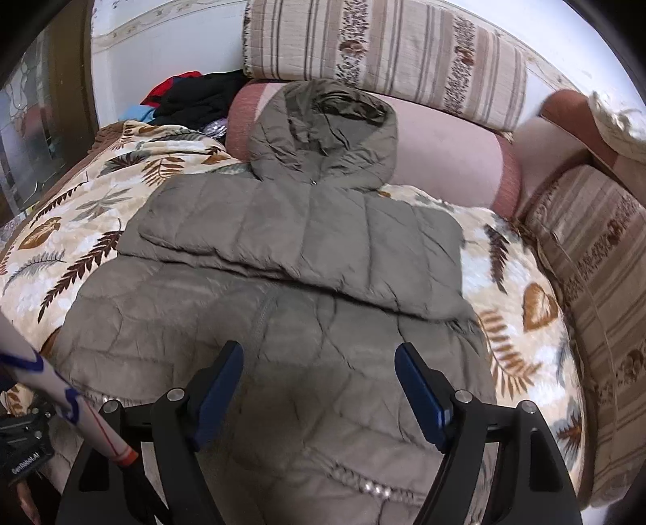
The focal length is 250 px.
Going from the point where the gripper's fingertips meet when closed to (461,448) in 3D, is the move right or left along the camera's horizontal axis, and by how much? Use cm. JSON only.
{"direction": "right", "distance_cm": 3.8}

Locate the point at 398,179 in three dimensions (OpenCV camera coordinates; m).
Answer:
(0.191, -0.239, 0.542)

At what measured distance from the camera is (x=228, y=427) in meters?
0.171

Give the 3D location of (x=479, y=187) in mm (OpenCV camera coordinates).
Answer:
(406, -233, 504)

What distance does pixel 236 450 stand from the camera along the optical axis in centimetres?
15.7

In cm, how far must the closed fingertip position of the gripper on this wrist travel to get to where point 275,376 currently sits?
10.4

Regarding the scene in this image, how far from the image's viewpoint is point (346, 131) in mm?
460

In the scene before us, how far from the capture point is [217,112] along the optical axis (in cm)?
55.4

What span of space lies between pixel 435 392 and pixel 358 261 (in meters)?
0.197

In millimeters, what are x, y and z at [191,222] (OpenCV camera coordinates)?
(-152, -68, 264)

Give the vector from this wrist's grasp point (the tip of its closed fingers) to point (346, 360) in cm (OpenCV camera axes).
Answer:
(2.5, 4.1, 9.9)

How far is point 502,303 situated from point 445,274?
179mm

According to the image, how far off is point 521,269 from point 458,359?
1.115ft

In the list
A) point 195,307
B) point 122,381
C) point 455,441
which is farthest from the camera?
point 195,307

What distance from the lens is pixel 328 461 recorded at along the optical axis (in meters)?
0.158

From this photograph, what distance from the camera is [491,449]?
0.159m

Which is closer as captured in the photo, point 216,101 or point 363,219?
point 363,219

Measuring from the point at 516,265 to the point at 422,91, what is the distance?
1.529 feet

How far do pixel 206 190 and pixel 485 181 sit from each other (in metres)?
0.620

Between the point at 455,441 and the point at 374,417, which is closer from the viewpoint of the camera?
the point at 455,441

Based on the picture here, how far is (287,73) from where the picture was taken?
1.461 ft

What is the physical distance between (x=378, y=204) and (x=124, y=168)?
59.7 centimetres

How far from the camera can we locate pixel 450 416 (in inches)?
2.50

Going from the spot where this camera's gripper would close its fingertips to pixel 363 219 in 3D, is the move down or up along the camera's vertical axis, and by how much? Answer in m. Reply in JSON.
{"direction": "up", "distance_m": 0.110}

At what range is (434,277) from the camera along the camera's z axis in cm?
26.9

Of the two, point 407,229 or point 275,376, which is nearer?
point 275,376

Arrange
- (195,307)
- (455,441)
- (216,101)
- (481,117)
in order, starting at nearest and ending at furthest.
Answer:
(455,441), (195,307), (481,117), (216,101)
